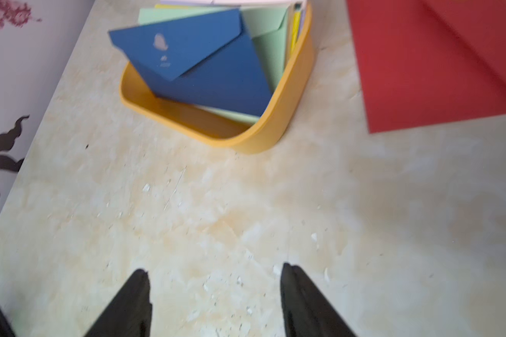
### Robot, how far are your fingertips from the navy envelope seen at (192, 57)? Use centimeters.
19

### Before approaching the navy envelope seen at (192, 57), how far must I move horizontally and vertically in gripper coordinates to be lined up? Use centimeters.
2 to the left / 4 up

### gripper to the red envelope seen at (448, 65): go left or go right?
right

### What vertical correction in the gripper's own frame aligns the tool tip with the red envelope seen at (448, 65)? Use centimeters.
4 up

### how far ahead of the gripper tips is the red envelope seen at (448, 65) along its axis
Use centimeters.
15

